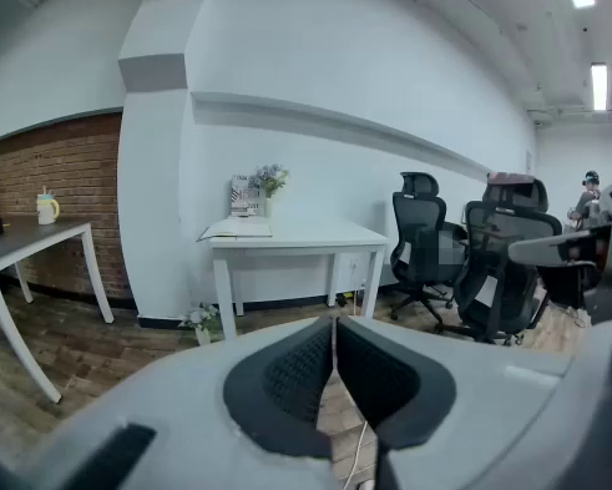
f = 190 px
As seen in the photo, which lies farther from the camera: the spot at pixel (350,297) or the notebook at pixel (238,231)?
the spot at pixel (350,297)
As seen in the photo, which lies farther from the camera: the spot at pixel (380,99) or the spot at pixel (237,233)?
the spot at pixel (380,99)
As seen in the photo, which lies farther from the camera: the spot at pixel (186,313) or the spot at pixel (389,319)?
the spot at pixel (389,319)
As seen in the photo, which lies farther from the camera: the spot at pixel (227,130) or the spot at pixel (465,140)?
the spot at pixel (465,140)
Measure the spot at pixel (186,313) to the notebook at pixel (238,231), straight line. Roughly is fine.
around 766 millimeters
